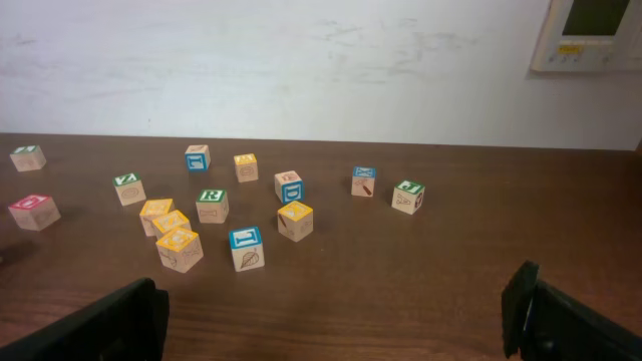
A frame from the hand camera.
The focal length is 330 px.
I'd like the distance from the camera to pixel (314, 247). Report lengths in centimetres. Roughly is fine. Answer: about 36 cm
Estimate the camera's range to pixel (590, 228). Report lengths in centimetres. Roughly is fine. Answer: about 40 cm
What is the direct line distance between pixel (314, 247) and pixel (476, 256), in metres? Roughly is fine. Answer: about 0.18 m
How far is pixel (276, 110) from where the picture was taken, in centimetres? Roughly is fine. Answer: about 60 cm
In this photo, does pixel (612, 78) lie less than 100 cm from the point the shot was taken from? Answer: yes
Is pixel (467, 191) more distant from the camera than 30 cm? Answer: yes
